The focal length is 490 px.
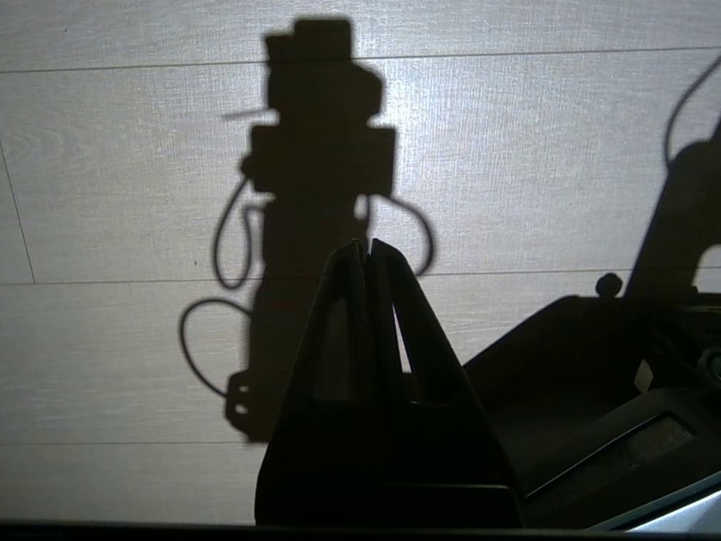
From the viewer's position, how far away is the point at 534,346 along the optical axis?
51.9cm

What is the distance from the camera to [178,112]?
42.0 centimetres

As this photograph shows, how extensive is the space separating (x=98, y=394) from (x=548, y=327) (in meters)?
0.483

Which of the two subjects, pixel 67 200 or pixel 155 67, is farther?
pixel 67 200

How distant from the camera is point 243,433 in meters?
0.537

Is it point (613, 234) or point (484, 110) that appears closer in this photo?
point (484, 110)

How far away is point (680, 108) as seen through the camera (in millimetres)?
449

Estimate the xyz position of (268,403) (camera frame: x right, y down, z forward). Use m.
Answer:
(-0.101, 0.144, 0.525)

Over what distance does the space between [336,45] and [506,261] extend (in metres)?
0.252

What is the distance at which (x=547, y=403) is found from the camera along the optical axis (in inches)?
21.06

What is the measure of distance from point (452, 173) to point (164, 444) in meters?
0.427

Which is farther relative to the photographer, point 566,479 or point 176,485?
point 176,485

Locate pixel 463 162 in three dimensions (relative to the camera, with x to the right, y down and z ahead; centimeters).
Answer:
(9.1, -9.8, 45.3)

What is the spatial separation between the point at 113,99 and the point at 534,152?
0.376m

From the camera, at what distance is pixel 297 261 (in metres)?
0.473

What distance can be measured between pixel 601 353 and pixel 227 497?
45.0 cm

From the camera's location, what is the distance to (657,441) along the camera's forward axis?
311 millimetres

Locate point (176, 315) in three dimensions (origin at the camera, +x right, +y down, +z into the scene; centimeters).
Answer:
(-18.8, 4.5, 48.3)

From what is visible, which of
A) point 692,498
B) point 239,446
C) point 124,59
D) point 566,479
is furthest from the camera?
point 239,446

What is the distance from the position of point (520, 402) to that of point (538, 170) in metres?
0.246

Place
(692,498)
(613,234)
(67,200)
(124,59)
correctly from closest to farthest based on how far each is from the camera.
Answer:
1. (692,498)
2. (124,59)
3. (67,200)
4. (613,234)

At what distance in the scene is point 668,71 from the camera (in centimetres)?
43.8

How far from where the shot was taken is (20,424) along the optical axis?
521mm
